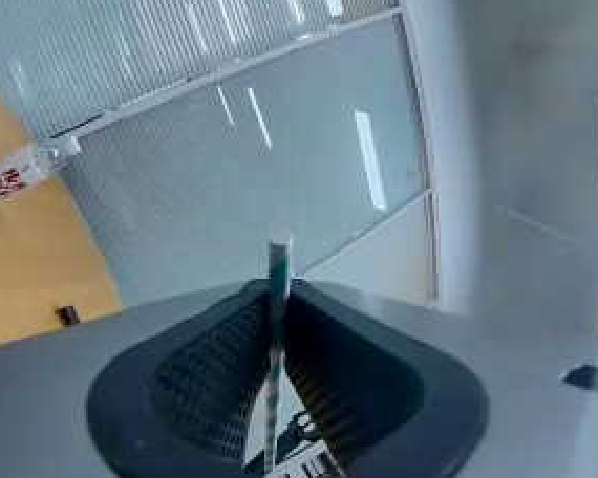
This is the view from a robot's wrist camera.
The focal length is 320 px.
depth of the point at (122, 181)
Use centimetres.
108.5 cm

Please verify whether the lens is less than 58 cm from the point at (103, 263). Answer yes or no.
no

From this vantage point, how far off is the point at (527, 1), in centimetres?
147.6 cm

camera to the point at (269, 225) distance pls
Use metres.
1.495 m

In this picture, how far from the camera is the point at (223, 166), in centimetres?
124.4 cm

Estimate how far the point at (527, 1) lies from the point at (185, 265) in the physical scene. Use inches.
103.2 in

